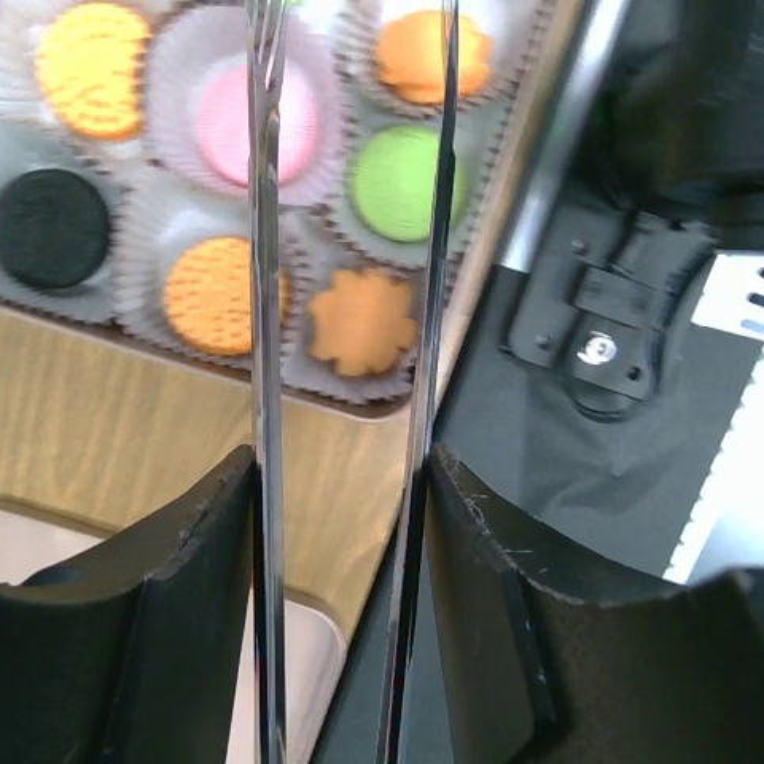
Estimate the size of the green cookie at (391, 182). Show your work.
True size ≈ 4.1 cm
Endpoints: (386, 237), (398, 126)
Size in the image = sqrt((398 - 386)^2 + (237 - 126)^2) = 112 px
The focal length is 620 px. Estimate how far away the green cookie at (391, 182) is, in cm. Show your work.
Distance = focal length * true size / size in the image = 620 * 4.1 / 112 = 22.7 cm
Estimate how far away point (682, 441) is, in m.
0.268
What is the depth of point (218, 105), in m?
0.232
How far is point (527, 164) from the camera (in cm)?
24.8
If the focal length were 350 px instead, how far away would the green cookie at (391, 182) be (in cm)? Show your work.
Distance = focal length * true size / size in the image = 350 * 4.1 / 112 = 12.8 cm
